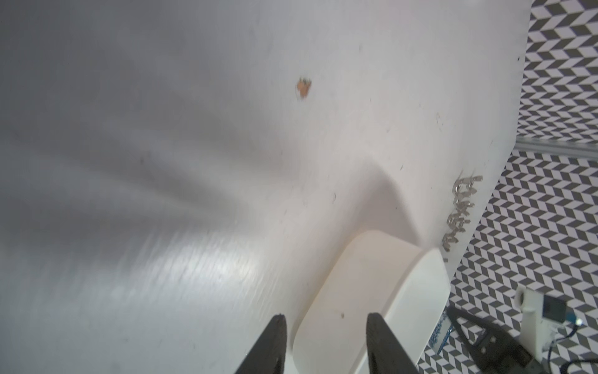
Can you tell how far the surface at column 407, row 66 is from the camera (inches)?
Approx. 7.2 inches.

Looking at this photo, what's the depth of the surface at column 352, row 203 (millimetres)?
Approx. 189 millimetres.

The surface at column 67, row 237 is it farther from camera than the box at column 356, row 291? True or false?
False.

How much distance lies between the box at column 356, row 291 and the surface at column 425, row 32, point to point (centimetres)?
Approx. 21.6 centimetres.

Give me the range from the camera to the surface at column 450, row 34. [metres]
Approx. 0.212 metres.

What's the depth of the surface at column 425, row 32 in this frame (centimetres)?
Approx. 18.3 centimetres.

